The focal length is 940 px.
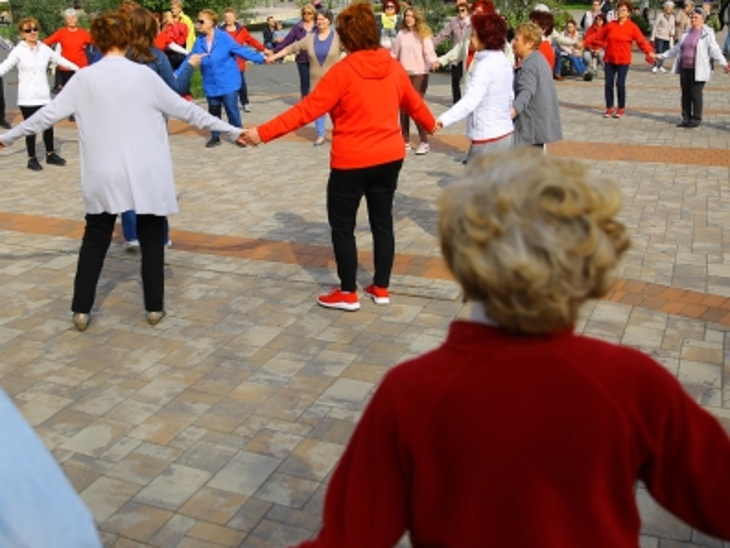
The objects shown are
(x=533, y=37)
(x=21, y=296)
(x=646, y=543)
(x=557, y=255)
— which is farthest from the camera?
(x=533, y=37)

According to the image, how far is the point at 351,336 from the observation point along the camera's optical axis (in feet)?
19.9

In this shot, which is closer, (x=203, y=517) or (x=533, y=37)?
(x=203, y=517)

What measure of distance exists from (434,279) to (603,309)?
1.28 meters

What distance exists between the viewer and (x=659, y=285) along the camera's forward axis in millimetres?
7023

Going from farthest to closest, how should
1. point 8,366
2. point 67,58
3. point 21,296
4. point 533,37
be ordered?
point 67,58 > point 533,37 > point 21,296 > point 8,366

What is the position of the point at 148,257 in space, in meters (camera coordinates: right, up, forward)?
(-1.44, 0.11, 6.13)

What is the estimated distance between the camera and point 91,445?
182 inches

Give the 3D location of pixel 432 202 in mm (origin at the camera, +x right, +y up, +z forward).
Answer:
(693, 751, 9761)

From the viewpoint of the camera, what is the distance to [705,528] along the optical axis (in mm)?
1789

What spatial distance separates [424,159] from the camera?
12179 mm

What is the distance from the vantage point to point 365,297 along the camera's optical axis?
6.79 metres

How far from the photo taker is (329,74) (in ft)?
19.7

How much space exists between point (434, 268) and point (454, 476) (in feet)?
19.1

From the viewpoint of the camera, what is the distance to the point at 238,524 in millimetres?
3921

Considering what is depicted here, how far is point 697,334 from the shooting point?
238 inches

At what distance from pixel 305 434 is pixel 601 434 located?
3225mm

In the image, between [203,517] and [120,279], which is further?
[120,279]

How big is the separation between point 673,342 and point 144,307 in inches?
138

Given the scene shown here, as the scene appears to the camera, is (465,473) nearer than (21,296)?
Yes

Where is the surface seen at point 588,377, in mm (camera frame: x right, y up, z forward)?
(374, -172, 1612)

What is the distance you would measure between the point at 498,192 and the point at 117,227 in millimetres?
8206

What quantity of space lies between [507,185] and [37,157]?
12347mm
